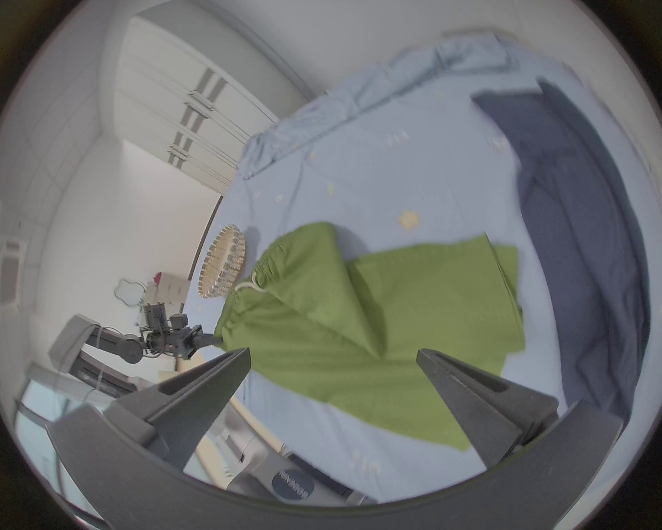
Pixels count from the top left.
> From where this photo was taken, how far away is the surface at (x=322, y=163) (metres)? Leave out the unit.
0.485
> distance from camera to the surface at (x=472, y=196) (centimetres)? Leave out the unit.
21.6
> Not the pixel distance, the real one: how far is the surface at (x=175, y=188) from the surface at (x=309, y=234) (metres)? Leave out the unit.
3.752
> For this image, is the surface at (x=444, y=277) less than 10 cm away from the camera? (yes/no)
no
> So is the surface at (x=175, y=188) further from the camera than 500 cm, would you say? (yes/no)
no
